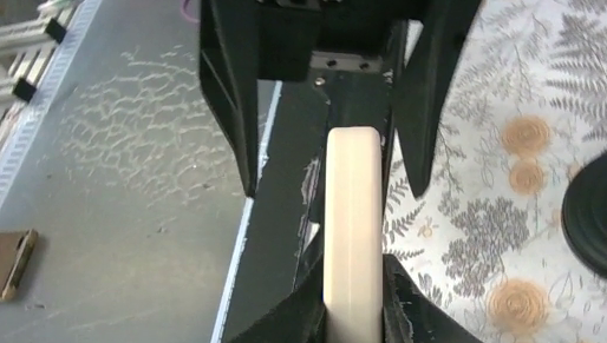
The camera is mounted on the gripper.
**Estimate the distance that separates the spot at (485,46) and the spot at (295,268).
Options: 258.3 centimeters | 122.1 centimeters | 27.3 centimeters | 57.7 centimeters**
27.3 centimeters

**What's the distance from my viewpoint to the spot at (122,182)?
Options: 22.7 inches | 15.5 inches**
22.7 inches

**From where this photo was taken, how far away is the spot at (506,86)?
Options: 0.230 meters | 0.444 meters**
0.444 meters

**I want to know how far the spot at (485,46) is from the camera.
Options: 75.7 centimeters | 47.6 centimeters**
47.6 centimeters

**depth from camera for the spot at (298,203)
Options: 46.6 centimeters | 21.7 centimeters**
46.6 centimeters

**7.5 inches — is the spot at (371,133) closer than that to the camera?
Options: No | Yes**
Yes

